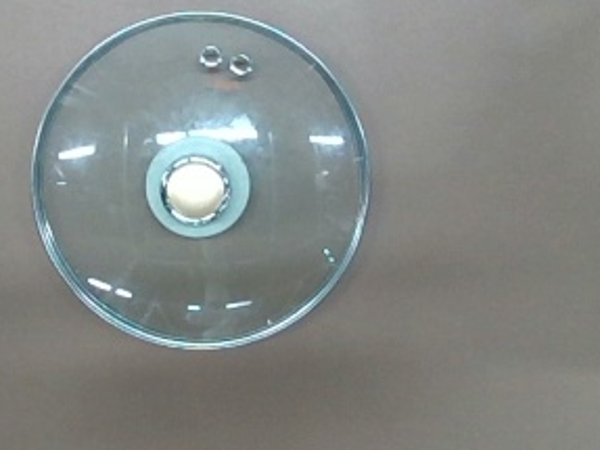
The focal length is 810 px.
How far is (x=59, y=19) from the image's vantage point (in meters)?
0.544

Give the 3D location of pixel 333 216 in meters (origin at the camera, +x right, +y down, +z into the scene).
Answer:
(0.022, -0.006, 0.582)

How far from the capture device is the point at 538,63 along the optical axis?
1.904 feet

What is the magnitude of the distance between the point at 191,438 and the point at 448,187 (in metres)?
0.259

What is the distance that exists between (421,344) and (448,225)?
8.8 cm

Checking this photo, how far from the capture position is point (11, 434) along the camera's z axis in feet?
1.917

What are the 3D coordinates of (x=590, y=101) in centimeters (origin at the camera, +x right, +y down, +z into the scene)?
(19.8, -8.6, 58.7)

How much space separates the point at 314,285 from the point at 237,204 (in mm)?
89

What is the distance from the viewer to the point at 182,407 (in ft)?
1.947

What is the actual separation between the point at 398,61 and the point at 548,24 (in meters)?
0.105

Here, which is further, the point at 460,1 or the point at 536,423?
the point at 536,423

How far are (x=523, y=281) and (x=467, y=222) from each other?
0.059m

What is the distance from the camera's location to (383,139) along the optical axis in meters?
0.578

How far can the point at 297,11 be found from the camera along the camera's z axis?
0.559m

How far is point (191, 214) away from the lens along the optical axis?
1.709 feet

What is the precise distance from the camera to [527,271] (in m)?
0.601

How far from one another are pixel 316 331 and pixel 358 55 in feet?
0.649

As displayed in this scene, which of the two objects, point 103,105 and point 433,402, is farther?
point 433,402

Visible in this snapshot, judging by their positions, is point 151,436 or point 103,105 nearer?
point 103,105

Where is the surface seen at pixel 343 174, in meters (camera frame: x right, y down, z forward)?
(0.029, -0.036, 0.578)

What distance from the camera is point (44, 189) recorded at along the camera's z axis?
558 mm
